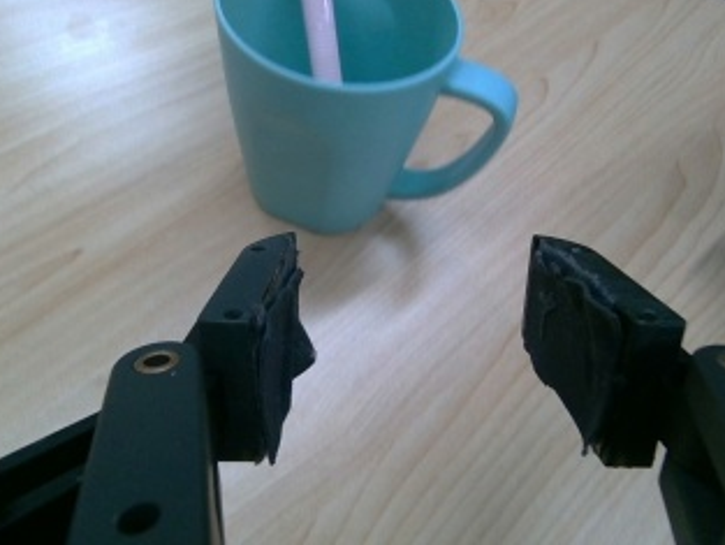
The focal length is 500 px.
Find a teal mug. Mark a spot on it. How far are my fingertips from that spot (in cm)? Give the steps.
Where the fingertips would meet: at (409, 295), depth: about 11.2 cm
Teal mug: at (327, 133), depth: about 18.2 cm
Ahead = object depth - fingertip depth = 18.2 - 11.2 = 7.0 cm
Right of the fingertips: about -2.3 cm
Down from the fingertips: about -5.5 cm
Straight-line distance = sqrt(ahead^2 + right^2 + down^2) = sqrt(7.0^2 + (-2.3)^2 + (-5.5)^2) = 9.2 cm
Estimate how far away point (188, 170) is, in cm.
25.3
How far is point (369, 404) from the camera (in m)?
0.209
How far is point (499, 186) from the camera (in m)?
0.279
